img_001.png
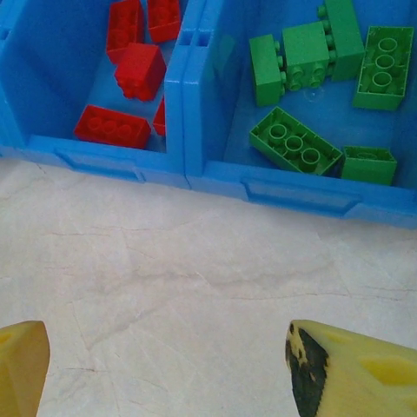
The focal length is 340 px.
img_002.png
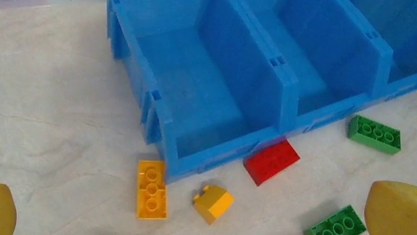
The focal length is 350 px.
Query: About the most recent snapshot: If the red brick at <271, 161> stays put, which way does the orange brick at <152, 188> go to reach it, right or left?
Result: right
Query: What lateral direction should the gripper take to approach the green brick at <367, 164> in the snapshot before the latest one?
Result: right
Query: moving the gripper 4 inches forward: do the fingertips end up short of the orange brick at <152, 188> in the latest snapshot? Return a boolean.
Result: true
